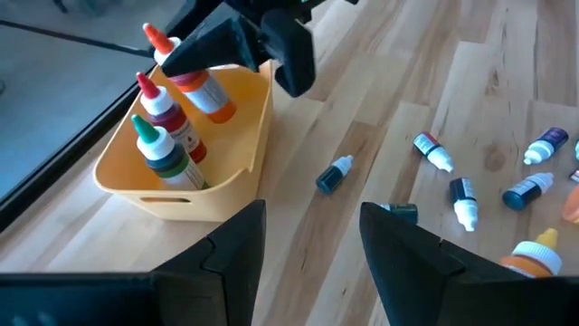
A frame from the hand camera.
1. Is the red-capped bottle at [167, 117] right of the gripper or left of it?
left
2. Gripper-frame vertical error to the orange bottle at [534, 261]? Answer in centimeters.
down 8.0 cm
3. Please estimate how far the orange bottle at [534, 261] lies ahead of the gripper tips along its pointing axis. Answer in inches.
3.1 in
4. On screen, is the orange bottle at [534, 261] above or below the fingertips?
below
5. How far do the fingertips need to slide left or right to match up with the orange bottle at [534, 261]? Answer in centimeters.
right 16.5 cm
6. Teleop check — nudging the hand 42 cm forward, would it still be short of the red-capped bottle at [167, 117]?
no
